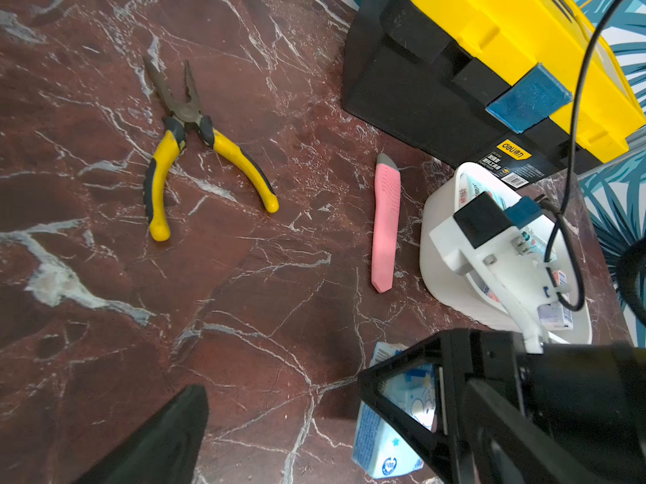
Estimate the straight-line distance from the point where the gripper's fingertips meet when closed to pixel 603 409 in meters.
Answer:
0.11

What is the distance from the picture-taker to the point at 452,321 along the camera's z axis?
0.31 meters

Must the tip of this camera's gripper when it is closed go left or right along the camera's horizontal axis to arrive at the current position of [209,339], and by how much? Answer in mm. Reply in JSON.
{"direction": "left", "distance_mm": 85}

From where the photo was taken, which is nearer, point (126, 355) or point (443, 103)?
point (126, 355)

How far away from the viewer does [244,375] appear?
19.9 cm

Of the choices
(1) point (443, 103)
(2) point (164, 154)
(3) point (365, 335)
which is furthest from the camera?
(1) point (443, 103)

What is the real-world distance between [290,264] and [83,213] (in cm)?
14.7

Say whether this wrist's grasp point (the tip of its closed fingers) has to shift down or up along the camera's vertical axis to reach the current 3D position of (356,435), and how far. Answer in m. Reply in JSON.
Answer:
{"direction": "down", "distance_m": 0.080}

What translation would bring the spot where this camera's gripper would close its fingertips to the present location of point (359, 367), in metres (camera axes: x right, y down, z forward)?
(0.028, 0.055, 0.146)

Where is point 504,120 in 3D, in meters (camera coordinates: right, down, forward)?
(0.208, -0.130, 0.300)

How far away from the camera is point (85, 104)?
0.21 metres

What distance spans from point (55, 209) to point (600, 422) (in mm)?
307

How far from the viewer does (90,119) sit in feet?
0.68

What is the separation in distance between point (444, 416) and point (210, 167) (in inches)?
9.26

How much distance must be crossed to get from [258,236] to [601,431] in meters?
0.23

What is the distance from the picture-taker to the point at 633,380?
0.342 ft

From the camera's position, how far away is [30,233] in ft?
0.57

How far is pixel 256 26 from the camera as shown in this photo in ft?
1.04

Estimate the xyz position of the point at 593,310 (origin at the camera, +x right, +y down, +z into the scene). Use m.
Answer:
(0.512, 0.122, 0.490)

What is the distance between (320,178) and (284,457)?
22.9cm

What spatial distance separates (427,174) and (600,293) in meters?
0.48

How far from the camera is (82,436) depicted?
0.16 meters

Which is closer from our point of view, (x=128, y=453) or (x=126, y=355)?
(x=128, y=453)

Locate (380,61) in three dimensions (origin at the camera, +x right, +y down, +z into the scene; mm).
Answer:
(58, -171, 270)

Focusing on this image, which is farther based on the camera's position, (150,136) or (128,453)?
(150,136)

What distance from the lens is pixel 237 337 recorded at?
0.20 m

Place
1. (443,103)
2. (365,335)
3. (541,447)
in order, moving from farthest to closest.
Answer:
(443,103), (365,335), (541,447)
